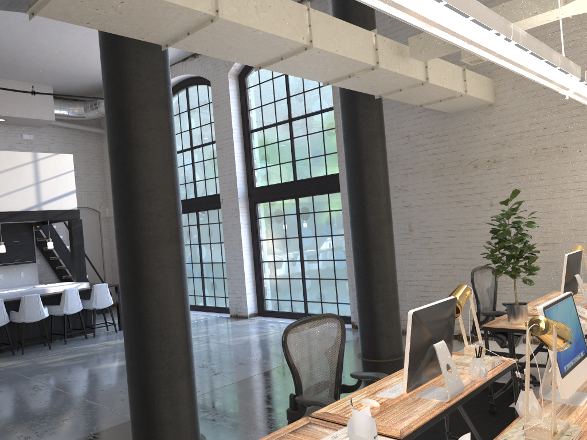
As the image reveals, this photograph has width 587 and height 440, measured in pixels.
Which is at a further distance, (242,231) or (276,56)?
(242,231)

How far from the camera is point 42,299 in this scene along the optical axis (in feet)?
29.5

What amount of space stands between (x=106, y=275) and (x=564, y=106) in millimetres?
11285

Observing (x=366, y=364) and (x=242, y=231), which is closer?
(x=366, y=364)

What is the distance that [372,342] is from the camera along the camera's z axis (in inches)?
240

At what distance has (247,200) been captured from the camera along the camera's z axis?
996 centimetres

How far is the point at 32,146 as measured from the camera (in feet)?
39.9

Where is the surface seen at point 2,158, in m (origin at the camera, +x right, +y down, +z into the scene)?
(-5.26, -1.25, 9.20)

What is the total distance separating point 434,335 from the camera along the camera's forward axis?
8.55 ft

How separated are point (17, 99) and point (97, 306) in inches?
211

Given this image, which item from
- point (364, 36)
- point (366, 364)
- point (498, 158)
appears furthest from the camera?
point (498, 158)

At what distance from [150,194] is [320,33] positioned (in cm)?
178

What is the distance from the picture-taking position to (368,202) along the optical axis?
6067mm

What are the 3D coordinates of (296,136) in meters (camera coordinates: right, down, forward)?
(0.06, -1.63, 9.10)

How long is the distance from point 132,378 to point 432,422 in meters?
2.41

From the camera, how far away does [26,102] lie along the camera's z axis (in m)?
11.4

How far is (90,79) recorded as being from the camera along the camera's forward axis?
11.6m

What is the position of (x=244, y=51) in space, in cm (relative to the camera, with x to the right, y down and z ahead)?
(-36, -131, 378)

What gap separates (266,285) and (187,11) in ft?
23.7

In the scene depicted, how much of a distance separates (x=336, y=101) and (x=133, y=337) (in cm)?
541

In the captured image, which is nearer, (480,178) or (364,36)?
(364,36)

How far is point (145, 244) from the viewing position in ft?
12.5

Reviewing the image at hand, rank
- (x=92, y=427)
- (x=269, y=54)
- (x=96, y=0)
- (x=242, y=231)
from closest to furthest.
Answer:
1. (x=96, y=0)
2. (x=269, y=54)
3. (x=92, y=427)
4. (x=242, y=231)
